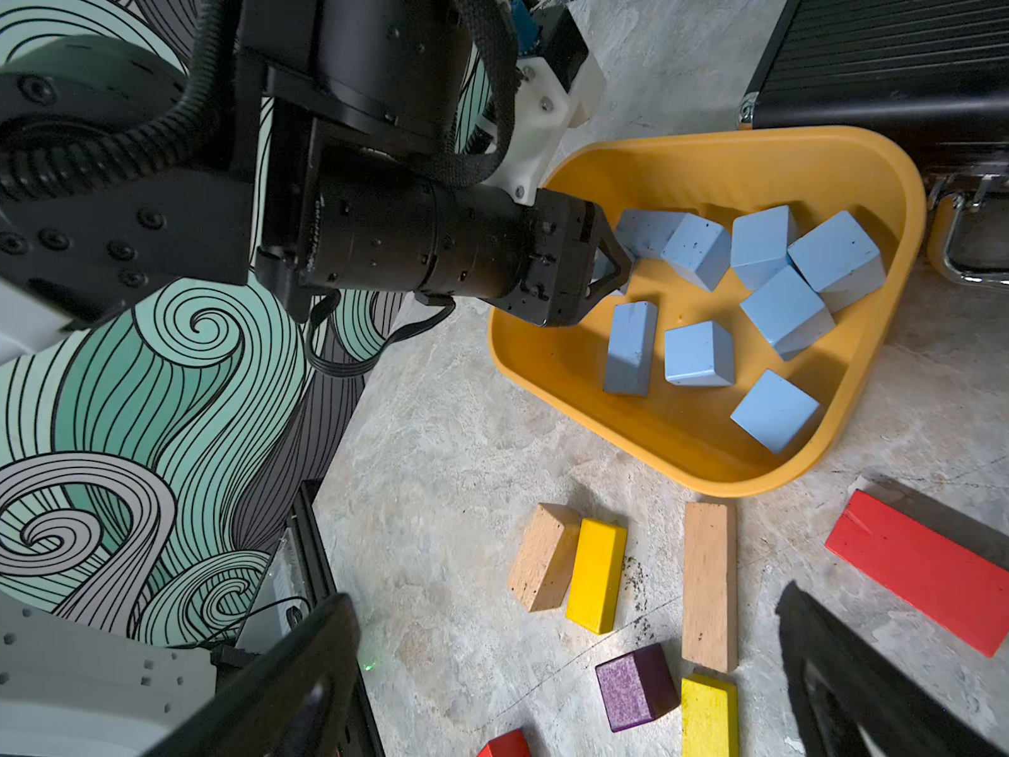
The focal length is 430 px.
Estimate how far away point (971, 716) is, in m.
0.164
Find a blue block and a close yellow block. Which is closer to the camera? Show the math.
Blue block: pixel (700, 356), depth ≈ 23.8 cm
Close yellow block: pixel (603, 540), depth ≈ 26.9 cm
Compare the depths: 23.8 < 26.9
Closer to the camera: blue block
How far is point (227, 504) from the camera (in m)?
0.613
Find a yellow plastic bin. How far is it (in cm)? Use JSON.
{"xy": [826, 169], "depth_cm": 20.5}
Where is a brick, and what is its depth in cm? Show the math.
Location: (784, 308)
Opposite edges: (765, 284), (813, 343)
Apparent span = √((813 - 765)² + (343 - 284)²) = 76 px
Real span ≈ 3.8 cm
Distance = focal length × real span / apparent span = 430 × 3.8 / 76 = 21.5 cm
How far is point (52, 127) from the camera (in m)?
0.112
